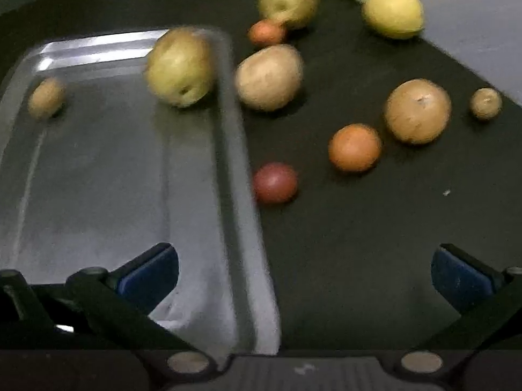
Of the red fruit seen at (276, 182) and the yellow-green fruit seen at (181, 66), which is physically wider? yellow-green fruit
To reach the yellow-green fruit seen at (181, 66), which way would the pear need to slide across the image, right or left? left
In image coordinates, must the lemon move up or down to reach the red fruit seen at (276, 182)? down
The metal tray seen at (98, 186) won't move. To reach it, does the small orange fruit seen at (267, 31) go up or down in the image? down
